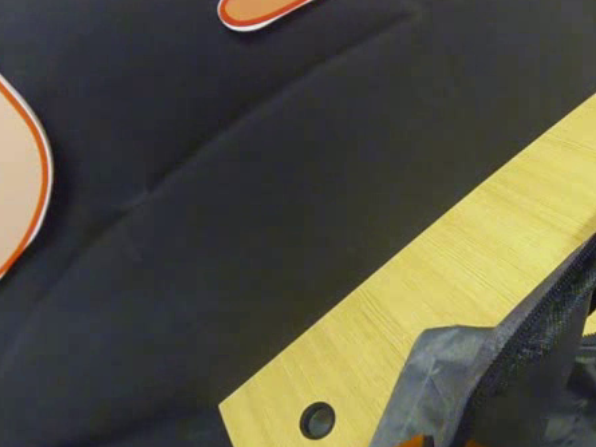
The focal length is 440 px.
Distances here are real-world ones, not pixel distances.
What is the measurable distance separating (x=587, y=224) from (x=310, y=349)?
42.2 centimetres

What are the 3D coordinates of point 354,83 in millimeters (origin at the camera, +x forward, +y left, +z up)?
(420, -50, 164)

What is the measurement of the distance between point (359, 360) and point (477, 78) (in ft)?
1.431

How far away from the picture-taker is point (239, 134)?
40.4cm

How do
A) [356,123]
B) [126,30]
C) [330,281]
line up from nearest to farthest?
[126,30] < [356,123] < [330,281]

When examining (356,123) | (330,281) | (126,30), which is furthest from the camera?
(330,281)

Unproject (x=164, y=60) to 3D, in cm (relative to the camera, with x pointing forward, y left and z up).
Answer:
(33.4, 12.4, 15.6)

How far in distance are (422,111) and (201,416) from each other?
582 mm

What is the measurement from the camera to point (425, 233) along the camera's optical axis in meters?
0.595

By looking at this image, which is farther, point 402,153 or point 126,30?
point 402,153

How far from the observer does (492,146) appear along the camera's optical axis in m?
0.553

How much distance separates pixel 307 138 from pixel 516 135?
13.21 inches

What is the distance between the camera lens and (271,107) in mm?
400

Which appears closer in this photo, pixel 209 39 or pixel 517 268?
pixel 209 39

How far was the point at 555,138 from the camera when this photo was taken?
1.865ft

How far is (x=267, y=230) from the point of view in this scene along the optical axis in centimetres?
48.1

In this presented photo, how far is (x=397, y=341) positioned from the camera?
50.0cm

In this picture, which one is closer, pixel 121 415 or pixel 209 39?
pixel 209 39

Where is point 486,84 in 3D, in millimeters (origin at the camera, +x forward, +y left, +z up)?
(488, -228, 210)

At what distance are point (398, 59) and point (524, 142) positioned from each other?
29.0 centimetres

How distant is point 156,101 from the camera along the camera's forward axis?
1.155 feet

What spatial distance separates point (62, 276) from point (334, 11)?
1.282 ft

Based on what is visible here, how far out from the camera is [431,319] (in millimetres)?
493
